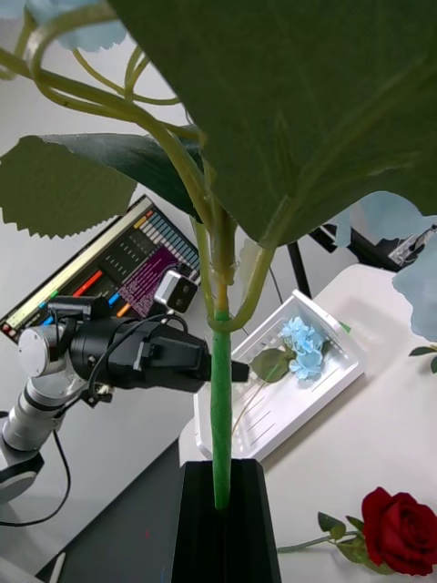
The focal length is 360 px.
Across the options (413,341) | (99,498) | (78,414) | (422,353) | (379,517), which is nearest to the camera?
(379,517)

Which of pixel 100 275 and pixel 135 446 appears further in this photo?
pixel 135 446

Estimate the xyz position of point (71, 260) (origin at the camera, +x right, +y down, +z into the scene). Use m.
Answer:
(-0.768, -0.176, 1.926)

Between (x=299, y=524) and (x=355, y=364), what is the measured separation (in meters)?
0.282

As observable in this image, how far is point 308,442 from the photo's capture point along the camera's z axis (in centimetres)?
66.4

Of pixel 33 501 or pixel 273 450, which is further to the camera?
pixel 33 501

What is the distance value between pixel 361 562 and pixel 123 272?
1.781 meters

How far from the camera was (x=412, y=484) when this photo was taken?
47.0 centimetres

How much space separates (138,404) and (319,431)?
7.007ft

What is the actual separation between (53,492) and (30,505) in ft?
0.625

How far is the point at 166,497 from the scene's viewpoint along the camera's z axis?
2.349 meters

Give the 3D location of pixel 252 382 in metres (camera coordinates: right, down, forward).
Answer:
(0.100, 0.231, 0.924)

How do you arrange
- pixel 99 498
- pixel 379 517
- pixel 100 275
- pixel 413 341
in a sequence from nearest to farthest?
pixel 379 517 < pixel 413 341 < pixel 100 275 < pixel 99 498

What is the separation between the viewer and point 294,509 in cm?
57.9

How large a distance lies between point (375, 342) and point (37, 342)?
617mm

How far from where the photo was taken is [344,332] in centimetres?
65.8

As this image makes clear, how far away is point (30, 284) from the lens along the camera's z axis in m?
2.008

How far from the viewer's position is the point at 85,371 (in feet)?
1.421

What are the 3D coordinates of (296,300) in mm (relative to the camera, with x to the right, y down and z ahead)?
(201, 18, 873)

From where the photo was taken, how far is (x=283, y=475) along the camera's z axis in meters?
0.649

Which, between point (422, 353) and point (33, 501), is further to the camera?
point (33, 501)

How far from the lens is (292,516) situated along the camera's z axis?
571mm

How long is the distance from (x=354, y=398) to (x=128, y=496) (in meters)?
2.654
